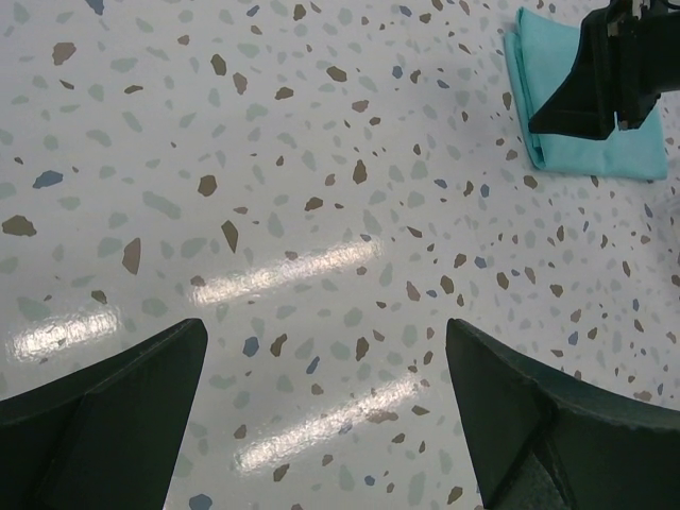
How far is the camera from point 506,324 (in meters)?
0.427

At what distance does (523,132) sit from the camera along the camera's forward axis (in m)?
0.489

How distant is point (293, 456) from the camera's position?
0.324 m

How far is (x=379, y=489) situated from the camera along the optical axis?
1.131 feet

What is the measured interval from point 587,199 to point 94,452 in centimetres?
56.5

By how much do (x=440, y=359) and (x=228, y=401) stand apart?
0.636 feet

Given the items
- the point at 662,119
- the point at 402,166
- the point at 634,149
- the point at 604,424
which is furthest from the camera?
the point at 662,119

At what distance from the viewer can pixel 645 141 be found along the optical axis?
553mm

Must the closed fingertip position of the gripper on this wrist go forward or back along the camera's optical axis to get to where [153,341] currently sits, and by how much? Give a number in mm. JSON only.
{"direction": "back", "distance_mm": 31}

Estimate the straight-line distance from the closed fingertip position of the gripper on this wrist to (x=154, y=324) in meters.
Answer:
0.207

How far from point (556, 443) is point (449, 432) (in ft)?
1.103

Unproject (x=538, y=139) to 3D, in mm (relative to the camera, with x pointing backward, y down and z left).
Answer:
(-480, -139, -223)

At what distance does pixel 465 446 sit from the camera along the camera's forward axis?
0.382m

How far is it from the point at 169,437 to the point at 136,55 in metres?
0.332

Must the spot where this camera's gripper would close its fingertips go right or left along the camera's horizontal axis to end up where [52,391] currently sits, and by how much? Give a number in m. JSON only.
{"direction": "left", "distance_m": 0.052}

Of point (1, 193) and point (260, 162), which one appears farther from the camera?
point (260, 162)

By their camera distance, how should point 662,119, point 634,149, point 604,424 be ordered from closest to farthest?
1. point 604,424
2. point 634,149
3. point 662,119

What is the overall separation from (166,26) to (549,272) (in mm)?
454

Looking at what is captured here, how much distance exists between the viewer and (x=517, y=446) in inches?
3.50

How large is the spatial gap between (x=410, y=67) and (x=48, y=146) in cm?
34.5

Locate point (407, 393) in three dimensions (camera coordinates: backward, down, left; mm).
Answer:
(-371, 121, -54)

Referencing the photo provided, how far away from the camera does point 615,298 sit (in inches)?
19.58

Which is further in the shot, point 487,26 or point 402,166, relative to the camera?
point 487,26

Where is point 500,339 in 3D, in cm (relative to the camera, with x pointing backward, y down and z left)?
(-42.1, 8.3, -15.7)

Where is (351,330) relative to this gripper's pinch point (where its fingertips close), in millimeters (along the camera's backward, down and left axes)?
(-214, 39, -12)

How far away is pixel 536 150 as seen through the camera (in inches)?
19.12

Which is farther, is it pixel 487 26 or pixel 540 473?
pixel 487 26
